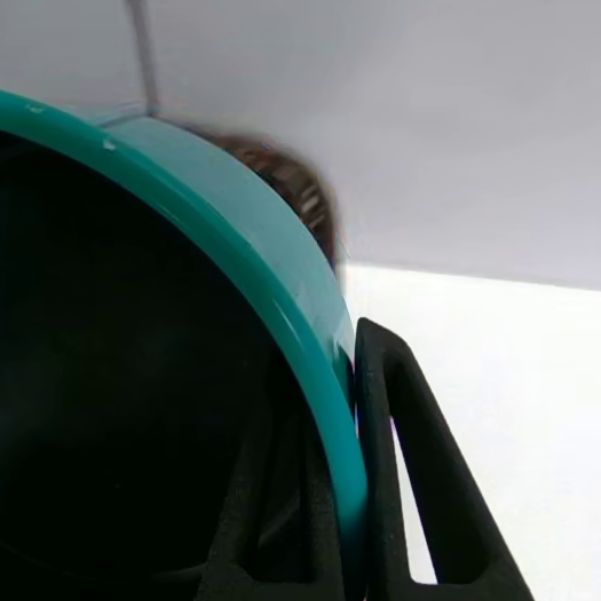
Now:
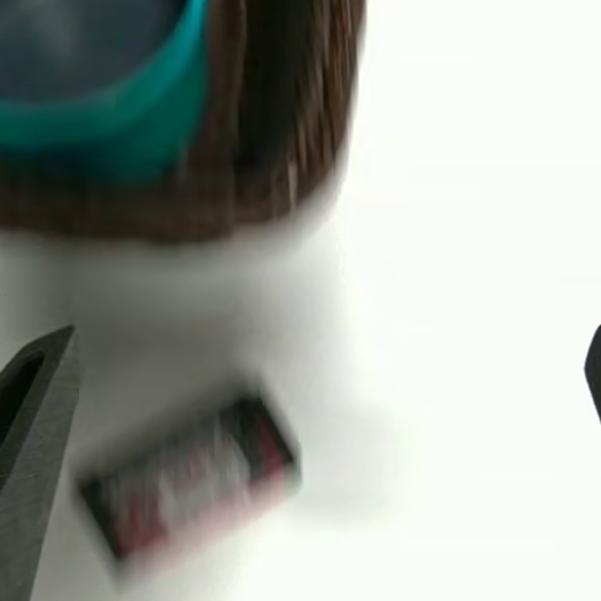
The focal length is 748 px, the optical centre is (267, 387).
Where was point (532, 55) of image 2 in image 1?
[515, 393]
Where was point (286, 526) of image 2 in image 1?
out of view
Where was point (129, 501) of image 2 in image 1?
out of view
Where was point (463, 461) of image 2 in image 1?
out of view
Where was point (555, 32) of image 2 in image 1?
[537, 369]
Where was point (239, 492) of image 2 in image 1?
out of view
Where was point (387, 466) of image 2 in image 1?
out of view
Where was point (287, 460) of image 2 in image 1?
out of view
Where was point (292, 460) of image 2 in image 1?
out of view
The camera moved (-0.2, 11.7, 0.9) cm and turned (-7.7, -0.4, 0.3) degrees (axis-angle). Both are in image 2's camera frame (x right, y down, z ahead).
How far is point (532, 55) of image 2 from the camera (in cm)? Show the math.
Match in image 1: (515, 393)
Lens distortion: small
Without the rotation = (515, 393) rotated by (7.7, 0.4, -0.3) degrees = (523, 291)
Parallax in y = 291 - 55 = 236 px
Pixels from centre = 291 - 387 = -96 px
Depth = (focal length × move down - pixels from centre × move ahead) / parallax = (748 × 11.7 - (-96) × 0.9) / 236 = (8751.6 - (-86.4)) / 236 = 8838 / 236 = 37.4 cm
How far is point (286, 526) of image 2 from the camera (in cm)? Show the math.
Match in image 1: out of view, so can't triangulate
Depth ≈ 31.9 cm
